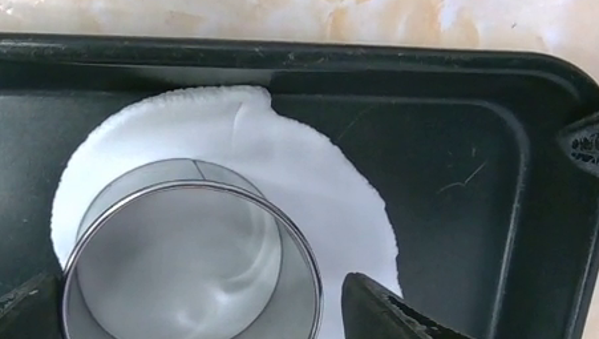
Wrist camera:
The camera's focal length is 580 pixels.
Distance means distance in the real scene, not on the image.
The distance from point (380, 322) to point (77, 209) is 9.4 centimetres.
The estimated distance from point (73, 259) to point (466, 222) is 13.2 centimetres.
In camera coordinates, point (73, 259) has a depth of 14.1 centimetres.
